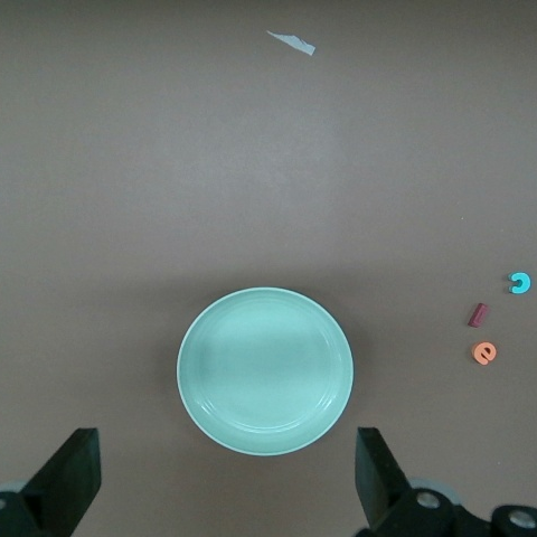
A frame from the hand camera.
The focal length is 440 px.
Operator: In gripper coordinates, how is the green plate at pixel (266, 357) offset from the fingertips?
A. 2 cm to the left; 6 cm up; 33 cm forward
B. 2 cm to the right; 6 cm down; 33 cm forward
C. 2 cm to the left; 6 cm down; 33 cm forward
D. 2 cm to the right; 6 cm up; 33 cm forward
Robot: B. 2 cm to the right; 6 cm down; 33 cm forward
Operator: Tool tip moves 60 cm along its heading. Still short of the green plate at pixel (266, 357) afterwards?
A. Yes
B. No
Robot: B. No
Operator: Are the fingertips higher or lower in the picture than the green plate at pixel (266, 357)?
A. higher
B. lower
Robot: B. lower
